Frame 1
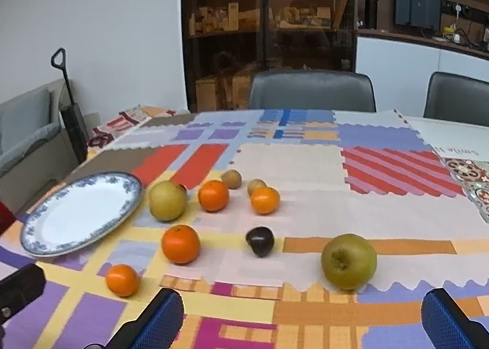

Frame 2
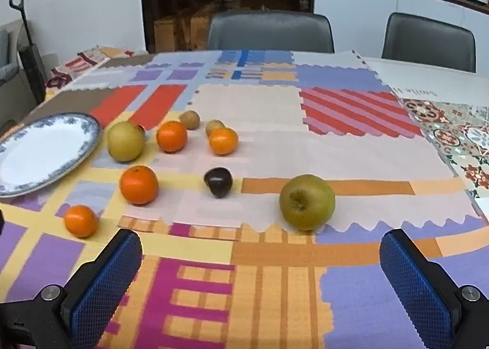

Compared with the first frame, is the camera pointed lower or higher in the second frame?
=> Lower
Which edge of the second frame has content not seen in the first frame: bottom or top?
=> Bottom
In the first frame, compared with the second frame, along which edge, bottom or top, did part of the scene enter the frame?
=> Top
